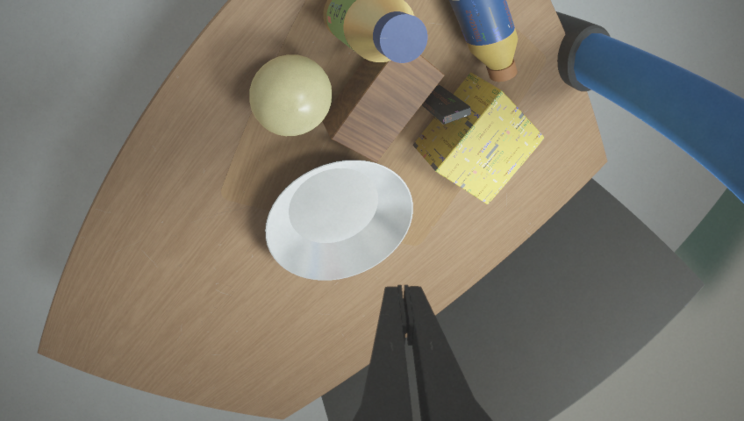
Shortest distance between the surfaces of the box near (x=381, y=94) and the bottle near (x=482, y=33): 4.1 cm
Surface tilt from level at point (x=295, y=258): 52°
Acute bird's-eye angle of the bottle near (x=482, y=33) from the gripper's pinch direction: 61°
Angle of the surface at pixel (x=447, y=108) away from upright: 0°
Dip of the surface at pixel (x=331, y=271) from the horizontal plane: 54°
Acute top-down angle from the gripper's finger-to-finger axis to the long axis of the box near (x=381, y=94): 52°
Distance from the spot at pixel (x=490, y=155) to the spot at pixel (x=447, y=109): 7.7 cm
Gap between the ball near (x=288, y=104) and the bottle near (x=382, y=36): 2.6 cm
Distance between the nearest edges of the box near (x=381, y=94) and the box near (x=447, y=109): 1.3 cm
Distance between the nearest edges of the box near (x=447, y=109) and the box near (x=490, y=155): 1.4 cm
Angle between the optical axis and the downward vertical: 42°
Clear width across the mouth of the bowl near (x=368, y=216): 15.4 cm
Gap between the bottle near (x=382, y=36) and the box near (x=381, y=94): 1.2 cm
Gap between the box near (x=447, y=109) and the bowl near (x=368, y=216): 6.6 cm
